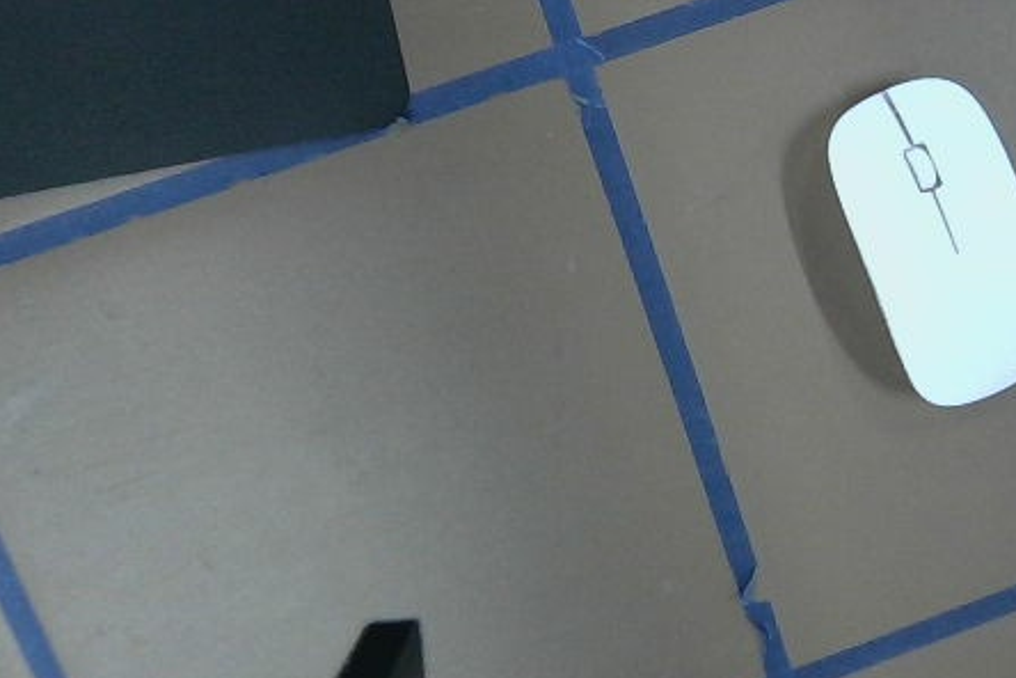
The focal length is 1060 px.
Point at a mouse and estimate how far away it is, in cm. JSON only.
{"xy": [927, 186], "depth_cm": 34.5}
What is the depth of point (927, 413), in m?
0.381
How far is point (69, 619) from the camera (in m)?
0.362
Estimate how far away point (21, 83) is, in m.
0.332
